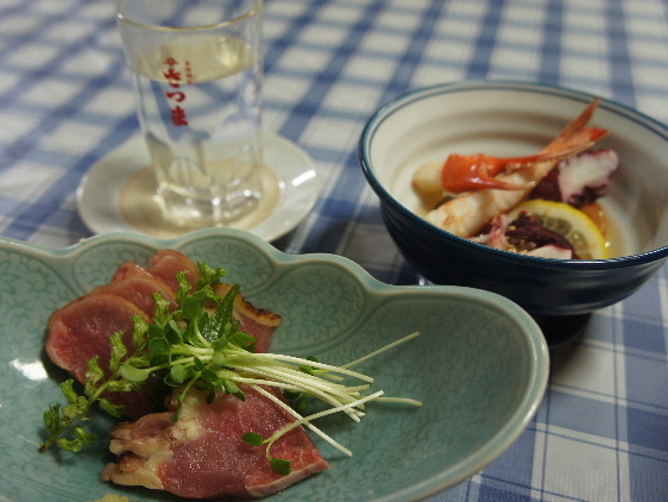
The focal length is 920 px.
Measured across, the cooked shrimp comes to 2.2 centimeters.
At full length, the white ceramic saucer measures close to 10.7 centimeters.
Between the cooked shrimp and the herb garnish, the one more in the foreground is the herb garnish.
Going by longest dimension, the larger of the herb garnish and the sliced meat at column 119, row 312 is the herb garnish.
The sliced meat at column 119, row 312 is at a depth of 30.0 centimeters.
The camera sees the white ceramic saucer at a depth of 39.4 centimeters.
